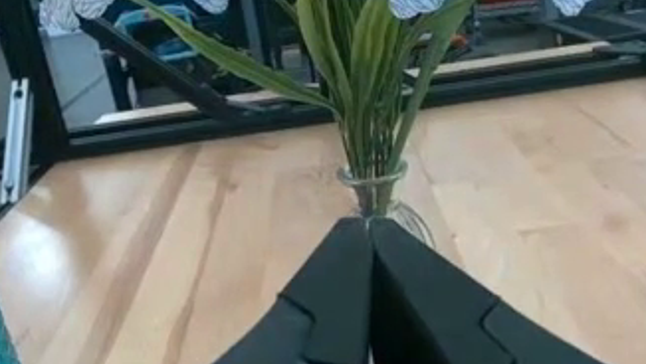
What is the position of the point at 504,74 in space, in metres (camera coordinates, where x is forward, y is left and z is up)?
(0.774, -0.220, 0.132)

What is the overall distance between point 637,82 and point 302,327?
768 millimetres

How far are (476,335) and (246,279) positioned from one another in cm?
41.1

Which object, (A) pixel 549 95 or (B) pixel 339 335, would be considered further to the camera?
(A) pixel 549 95

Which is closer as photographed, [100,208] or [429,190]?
[429,190]

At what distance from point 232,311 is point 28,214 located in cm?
31.3

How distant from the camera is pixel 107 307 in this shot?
1.506 feet

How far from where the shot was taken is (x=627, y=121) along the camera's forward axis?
0.630m

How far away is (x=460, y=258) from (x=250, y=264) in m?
0.155

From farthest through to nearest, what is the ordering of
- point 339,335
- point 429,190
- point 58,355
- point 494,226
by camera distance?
point 429,190
point 494,226
point 58,355
point 339,335

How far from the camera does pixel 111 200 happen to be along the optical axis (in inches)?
25.04

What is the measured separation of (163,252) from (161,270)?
0.029 metres

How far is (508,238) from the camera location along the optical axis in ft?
1.536

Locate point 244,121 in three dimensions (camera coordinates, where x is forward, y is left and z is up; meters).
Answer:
(0.764, 0.095, 0.073)

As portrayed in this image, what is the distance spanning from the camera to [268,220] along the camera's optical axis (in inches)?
21.67

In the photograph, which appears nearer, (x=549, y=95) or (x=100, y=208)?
(x=100, y=208)

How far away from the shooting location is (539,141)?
2.020ft

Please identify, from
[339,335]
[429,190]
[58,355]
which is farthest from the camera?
[429,190]

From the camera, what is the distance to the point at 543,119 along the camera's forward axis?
66.7cm

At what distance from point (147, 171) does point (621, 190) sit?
1.533 feet

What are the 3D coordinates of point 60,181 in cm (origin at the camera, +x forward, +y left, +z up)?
(71.2, 29.5, 0.2)

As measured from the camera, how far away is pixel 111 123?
81.4cm

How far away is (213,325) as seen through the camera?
0.421m
